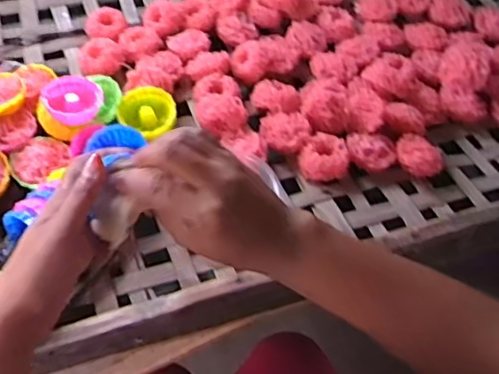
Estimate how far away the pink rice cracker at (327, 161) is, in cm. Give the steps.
Edges: (296, 158), (350, 158)
Actual size ~ 5.8 cm
Apparent size = 350 - 296 = 54 px
Focal length ~ 600 px
Distance from the camera = focal length * actual size / apparent size = 600 * 5.8 / 54 = 64.4 cm
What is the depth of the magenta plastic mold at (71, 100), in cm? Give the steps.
Edges: (39, 100), (104, 100)
Actual size ~ 6.9 cm
Apparent size = 104 - 39 = 65 px
Distance from the camera = focal length * actual size / apparent size = 600 * 6.9 / 65 = 63.7 cm
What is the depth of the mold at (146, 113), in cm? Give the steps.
Edges: (116, 113), (177, 113)
Actual size ~ 6.6 cm
Apparent size = 177 - 116 = 61 px
Distance from the camera = focal length * actual size / apparent size = 600 * 6.6 / 61 = 64.9 cm
